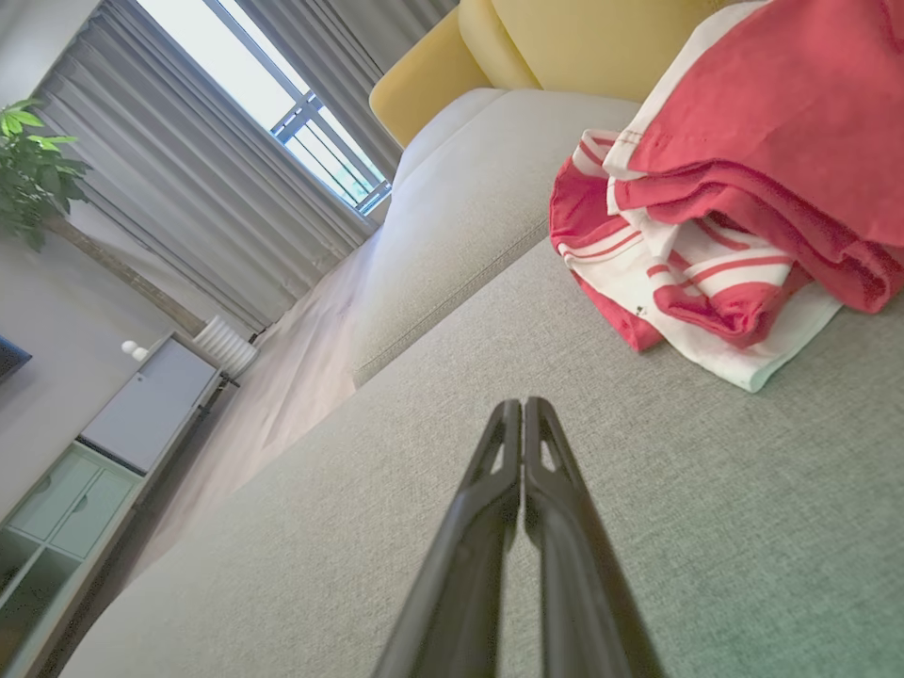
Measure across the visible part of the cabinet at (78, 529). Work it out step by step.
True size ≈ 36.5 cm
Endpoints: (31, 489), (106, 553)
Size in the image = √((106 − 31)² + (553 − 489)²) = 99 px
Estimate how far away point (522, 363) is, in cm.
26.7
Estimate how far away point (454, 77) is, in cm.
234.3
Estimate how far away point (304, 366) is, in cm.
220.0
